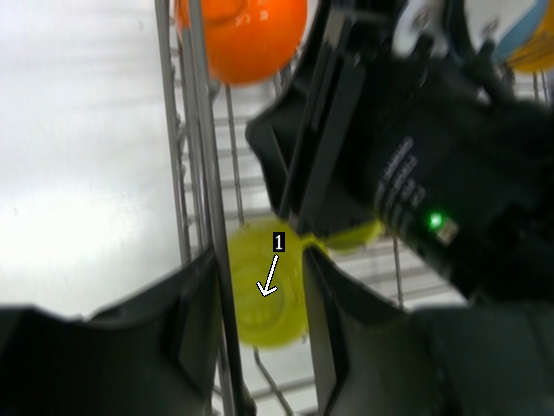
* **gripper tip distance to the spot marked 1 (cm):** 11
